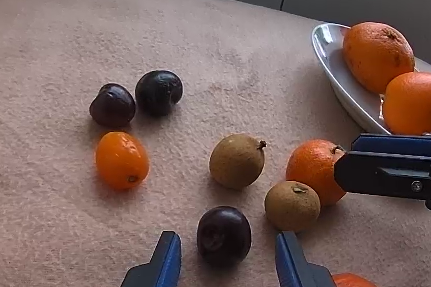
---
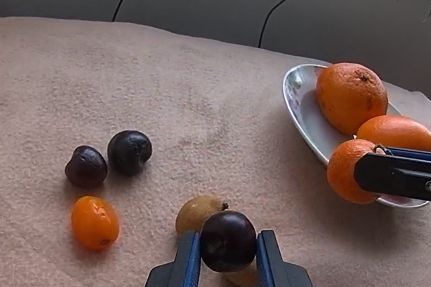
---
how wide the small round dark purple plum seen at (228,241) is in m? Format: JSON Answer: {"answer_m": 0.022}
